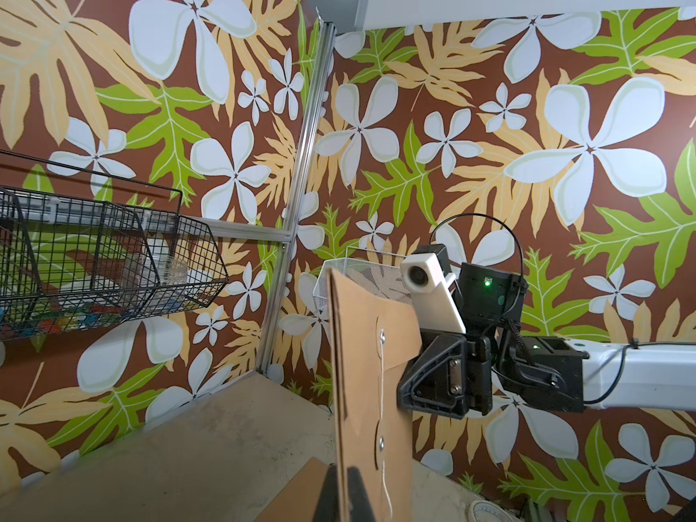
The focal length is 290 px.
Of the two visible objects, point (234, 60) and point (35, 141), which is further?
point (234, 60)

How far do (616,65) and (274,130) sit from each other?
0.693 meters

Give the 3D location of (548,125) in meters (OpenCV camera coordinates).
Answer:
(0.398, -0.253, 0.577)

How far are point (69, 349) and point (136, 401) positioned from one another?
17.2 cm

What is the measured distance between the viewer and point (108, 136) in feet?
1.341

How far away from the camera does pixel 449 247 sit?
65.9cm

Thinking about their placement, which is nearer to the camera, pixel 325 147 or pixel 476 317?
pixel 476 317

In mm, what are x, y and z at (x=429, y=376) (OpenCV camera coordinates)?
(73, 97, 263)

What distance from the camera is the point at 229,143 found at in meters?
0.594

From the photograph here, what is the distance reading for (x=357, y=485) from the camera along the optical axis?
7.4 cm

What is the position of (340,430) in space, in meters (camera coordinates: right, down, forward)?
(-0.002, 0.046, 0.084)

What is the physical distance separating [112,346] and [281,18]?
698 millimetres

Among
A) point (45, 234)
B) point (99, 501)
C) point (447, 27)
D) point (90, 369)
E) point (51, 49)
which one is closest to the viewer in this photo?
point (51, 49)

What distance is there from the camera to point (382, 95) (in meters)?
0.725

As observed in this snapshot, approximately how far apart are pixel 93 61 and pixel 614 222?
2.811ft

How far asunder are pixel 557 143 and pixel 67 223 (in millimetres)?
816

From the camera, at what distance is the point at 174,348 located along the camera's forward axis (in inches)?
23.69

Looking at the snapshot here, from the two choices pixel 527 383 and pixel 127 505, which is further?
pixel 127 505

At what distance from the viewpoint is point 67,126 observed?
0.368 meters

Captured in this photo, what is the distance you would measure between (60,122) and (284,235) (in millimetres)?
489

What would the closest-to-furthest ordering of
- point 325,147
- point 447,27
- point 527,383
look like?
point 527,383
point 447,27
point 325,147

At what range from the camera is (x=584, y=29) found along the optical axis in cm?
55.0

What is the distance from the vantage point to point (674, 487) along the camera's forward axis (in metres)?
0.513
